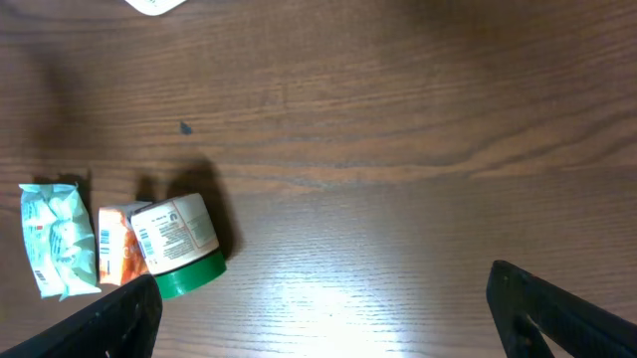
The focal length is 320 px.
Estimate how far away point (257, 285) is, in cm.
33.9
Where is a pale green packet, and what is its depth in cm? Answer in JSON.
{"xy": [56, 224], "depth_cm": 34.6}
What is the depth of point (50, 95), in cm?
36.6
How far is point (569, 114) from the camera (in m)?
0.283
